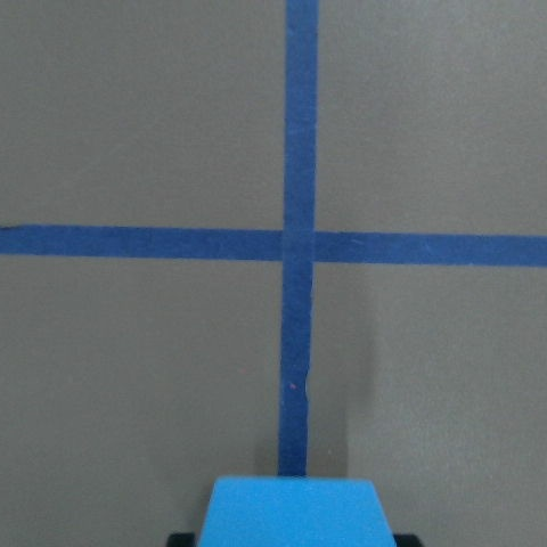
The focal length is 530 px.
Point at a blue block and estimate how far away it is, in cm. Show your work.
Position in the image: (254, 512)
Edges: (207, 512), (382, 512)
Size in pixels = 382 - 207 = 175 px
Physical size ~ 4.7 cm
Depth = focal length * physical size / size in pixels = 530 * 4.7 / 175 = 14.2 cm
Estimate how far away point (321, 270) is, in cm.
17.0
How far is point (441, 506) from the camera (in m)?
0.180
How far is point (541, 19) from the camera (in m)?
0.158
